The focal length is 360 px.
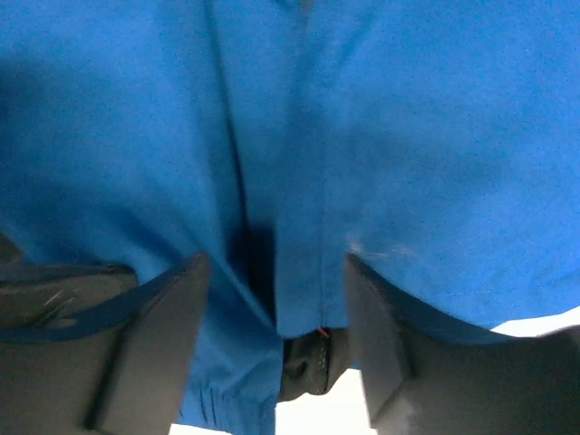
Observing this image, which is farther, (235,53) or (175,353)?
(235,53)

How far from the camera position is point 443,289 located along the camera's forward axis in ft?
0.640

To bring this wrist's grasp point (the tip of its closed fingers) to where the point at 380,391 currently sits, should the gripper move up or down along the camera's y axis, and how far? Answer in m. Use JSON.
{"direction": "down", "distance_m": 0.029}

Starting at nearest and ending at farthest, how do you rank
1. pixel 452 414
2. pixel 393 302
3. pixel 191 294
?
1. pixel 452 414
2. pixel 393 302
3. pixel 191 294

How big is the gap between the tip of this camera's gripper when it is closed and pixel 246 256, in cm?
4.6

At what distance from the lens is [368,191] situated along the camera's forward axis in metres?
0.175

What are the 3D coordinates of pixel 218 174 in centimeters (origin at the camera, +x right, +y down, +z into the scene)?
(-3.3, -2.3, 16.6)

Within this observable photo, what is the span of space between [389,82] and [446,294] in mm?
118

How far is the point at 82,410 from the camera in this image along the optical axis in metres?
0.065

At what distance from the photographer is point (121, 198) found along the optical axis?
0.182 meters

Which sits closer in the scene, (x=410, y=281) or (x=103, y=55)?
(x=103, y=55)

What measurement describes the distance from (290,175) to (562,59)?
0.124 meters

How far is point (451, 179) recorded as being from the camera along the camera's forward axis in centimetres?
17.0

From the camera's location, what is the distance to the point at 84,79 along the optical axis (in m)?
0.156

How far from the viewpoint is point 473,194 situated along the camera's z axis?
172 millimetres

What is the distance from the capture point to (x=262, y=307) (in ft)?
0.649

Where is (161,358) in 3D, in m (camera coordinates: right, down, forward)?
(-0.036, 0.038, 0.098)

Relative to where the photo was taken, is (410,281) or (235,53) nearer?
(235,53)

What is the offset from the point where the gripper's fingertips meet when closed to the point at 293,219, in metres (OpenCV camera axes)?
(0.008, -0.018, 0.031)

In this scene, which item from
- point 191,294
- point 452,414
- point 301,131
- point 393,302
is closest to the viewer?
point 452,414

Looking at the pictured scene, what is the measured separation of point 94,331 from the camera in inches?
2.70

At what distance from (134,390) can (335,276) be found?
0.417 feet

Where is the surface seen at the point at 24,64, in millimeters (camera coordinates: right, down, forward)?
(-118, -70, 156)

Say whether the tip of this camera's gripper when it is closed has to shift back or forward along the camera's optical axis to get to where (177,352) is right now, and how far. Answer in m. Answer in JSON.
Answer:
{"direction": "back", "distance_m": 0.038}

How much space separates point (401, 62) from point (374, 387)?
0.410ft

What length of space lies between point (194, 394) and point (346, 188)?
0.160 meters

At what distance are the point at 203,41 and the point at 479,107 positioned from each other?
4.79 inches
